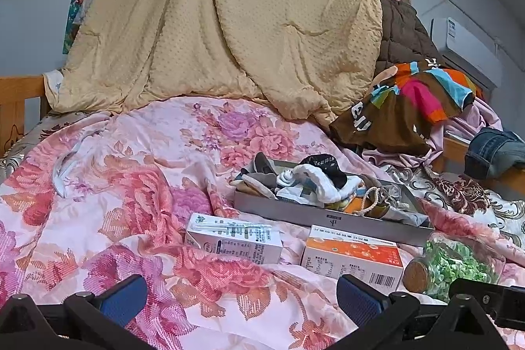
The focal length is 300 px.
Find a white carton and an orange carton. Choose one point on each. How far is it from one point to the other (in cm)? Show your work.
White carton: at (234, 240), depth ≈ 33.2 cm
Orange carton: at (352, 256), depth ≈ 32.9 cm
Gap across the image ≈ 14.1 cm
Depth gap = 33.2 − 32.9 = 0.3 cm
Distance = √(gap across the image² + depth gap²) = √(14.1² + 0.3²) = 14.1 cm
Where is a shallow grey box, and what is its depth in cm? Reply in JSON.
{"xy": [317, 212], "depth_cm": 45.5}
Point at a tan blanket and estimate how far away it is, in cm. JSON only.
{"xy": [222, 26], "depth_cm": 97.4}
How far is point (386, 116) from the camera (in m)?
0.765
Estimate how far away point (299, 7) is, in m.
1.058
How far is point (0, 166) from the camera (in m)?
0.313
